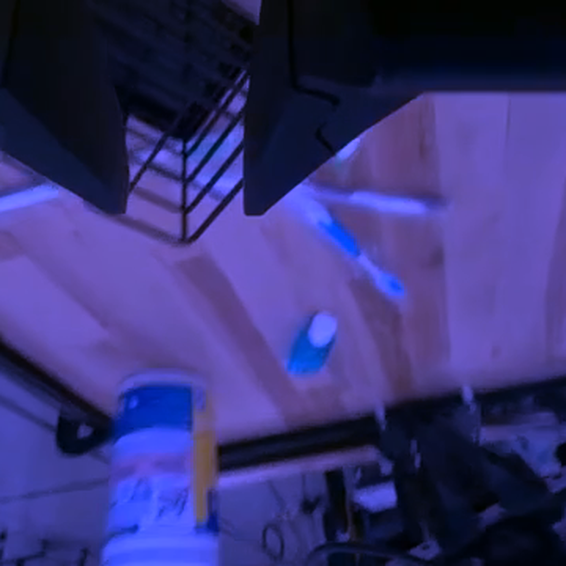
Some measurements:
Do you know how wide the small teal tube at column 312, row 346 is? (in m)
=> I'd estimate 0.039 m.
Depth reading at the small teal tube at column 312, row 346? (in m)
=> It's 0.494 m away.
